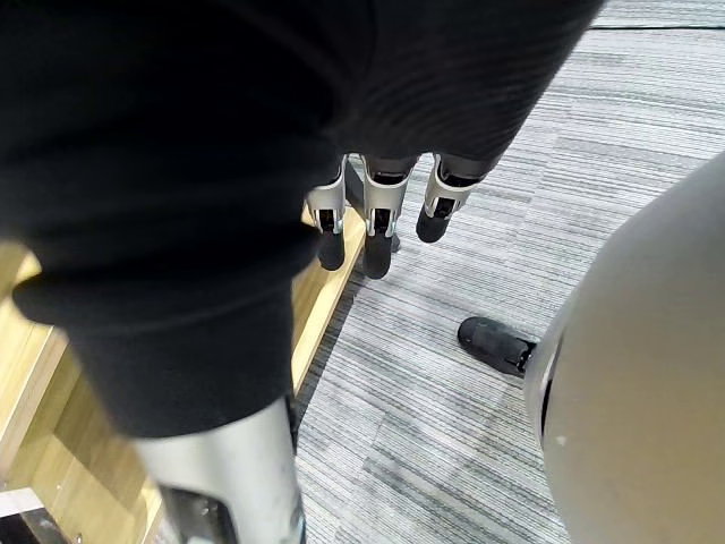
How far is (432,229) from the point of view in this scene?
0.546ft

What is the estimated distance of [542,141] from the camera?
1.878ft

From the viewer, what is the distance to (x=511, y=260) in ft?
1.795

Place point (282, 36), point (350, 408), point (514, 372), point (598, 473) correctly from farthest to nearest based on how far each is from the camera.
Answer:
1. point (350, 408)
2. point (514, 372)
3. point (598, 473)
4. point (282, 36)

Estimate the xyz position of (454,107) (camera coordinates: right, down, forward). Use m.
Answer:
(0.020, -0.036, 0.067)

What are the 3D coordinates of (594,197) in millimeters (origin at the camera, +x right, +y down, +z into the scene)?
(372, -138, 522)

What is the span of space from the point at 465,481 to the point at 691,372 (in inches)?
19.20

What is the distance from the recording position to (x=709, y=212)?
0.330 ft

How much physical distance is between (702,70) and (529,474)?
66.3 cm

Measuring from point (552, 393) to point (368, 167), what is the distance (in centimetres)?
12.6

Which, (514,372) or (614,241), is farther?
(514,372)

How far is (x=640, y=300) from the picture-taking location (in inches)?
4.41

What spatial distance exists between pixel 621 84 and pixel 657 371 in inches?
26.15

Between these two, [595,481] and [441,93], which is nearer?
[441,93]

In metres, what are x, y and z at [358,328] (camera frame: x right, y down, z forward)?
(0.012, 0.075, 0.625)

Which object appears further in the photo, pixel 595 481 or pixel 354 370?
pixel 354 370

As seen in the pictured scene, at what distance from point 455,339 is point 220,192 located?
0.547 metres

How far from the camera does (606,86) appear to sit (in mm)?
553

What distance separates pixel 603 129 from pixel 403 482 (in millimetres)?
640

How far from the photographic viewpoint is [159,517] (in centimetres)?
41.7

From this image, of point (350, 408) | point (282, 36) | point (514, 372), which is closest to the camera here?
point (282, 36)

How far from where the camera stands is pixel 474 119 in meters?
0.071

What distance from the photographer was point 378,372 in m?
0.590
